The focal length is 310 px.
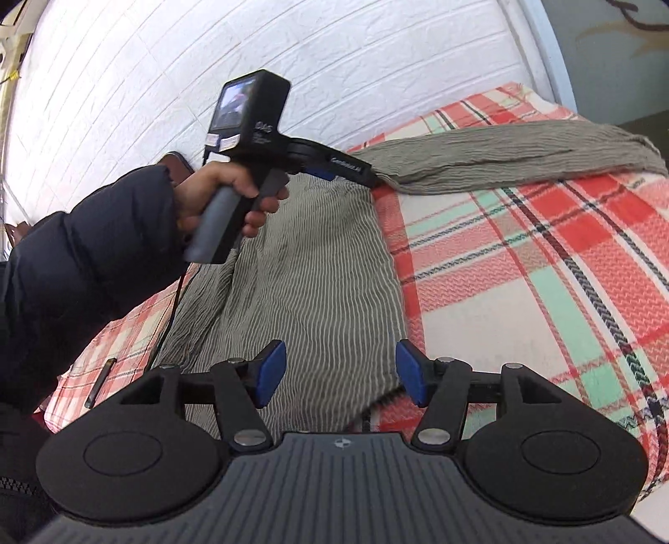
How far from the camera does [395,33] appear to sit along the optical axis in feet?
1.397

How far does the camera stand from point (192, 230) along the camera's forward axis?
0.204 meters

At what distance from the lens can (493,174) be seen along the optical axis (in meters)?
0.269

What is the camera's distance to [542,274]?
6.95 inches

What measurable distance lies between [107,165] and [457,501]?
97.4cm

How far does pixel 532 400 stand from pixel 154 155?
2.708 ft

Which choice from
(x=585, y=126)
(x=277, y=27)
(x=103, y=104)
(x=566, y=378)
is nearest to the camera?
(x=566, y=378)

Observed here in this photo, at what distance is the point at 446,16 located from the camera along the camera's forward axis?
0.385 metres

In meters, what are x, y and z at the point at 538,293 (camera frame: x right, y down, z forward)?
(0.126, 0.015, 0.170)

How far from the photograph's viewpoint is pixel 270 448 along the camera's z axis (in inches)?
2.13

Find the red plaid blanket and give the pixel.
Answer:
(523, 251)

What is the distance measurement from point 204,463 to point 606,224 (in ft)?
0.849

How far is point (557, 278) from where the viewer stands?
0.167m

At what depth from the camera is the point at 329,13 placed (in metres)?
0.412

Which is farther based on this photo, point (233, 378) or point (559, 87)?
point (559, 87)

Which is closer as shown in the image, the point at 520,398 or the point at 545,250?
the point at 520,398

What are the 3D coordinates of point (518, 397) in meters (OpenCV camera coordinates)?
(0.046, 0.033, 0.066)

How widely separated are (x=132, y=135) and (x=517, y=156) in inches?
31.52
